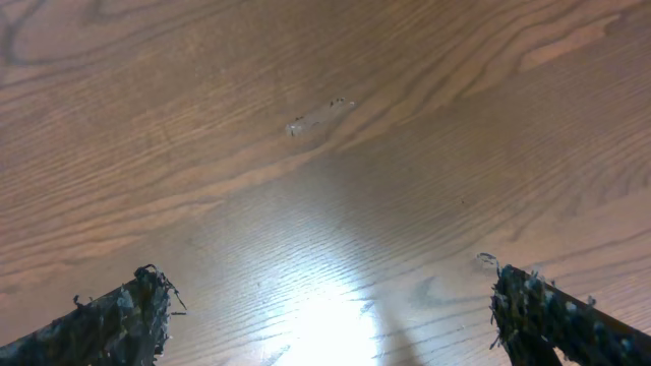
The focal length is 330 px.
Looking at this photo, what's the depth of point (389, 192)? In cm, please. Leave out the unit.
38.0

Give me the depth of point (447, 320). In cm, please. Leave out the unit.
39.9

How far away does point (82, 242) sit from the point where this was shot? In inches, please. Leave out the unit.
15.3

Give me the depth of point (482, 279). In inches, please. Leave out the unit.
15.5

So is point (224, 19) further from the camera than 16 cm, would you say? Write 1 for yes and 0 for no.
1

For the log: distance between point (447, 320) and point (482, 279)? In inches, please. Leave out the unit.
2.6

